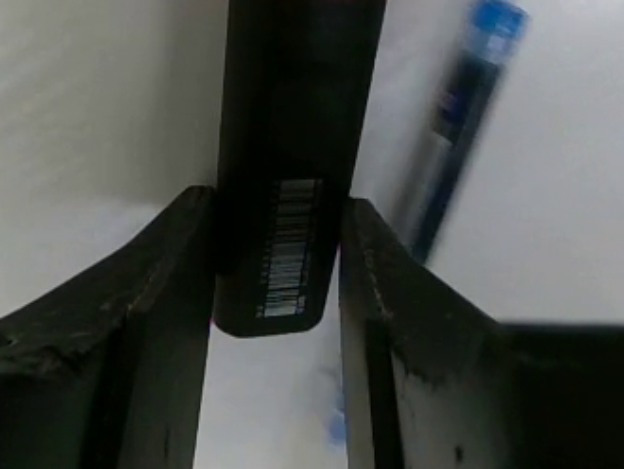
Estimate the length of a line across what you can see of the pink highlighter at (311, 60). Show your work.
Actual span: about 2.5 cm
Opposite edges: (227, 50), (372, 68)
Span in pixels = sqrt((372 - 227)^2 + (68 - 50)^2) = 146 px
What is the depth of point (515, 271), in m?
0.178
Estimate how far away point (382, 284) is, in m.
0.096
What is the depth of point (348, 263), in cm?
11.5
